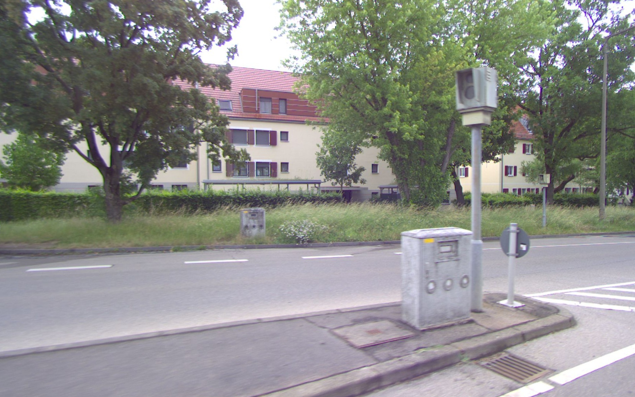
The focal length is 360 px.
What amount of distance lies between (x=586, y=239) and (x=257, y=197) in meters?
16.9

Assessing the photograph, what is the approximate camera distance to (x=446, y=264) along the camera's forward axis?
12.9 ft

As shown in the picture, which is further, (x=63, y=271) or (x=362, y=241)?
(x=362, y=241)

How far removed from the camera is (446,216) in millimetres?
15942

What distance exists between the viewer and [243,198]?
21907 millimetres

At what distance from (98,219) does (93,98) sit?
4.68m

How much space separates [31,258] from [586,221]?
82.1ft

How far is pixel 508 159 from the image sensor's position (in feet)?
152

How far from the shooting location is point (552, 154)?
2662 centimetres

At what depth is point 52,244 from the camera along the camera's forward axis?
417 inches

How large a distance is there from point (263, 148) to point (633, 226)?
27.6 meters

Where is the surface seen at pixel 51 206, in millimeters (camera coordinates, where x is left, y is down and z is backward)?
(12940, 395, -17802)

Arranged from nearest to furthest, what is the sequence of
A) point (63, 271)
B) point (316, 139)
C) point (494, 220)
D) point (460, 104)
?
point (460, 104) < point (63, 271) < point (494, 220) < point (316, 139)

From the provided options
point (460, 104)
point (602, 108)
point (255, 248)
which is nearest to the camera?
point (460, 104)

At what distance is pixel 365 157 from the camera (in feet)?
120

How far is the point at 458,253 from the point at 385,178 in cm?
3406

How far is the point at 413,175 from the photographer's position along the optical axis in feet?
58.3

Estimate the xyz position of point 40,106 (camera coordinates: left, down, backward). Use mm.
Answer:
(8415, -2695, -11142)

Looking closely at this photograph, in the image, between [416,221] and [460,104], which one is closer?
[460,104]

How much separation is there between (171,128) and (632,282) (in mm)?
13626

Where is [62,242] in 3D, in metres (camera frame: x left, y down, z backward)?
(7.45, 1.24, -10.70)

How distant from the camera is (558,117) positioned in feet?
82.8

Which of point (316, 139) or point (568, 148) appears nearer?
point (568, 148)
